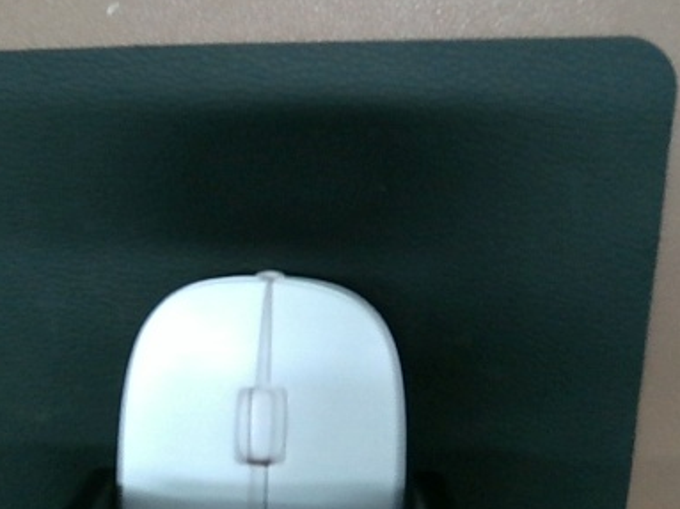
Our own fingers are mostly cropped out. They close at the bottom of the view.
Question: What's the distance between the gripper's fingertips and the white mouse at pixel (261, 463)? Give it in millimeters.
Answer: 31

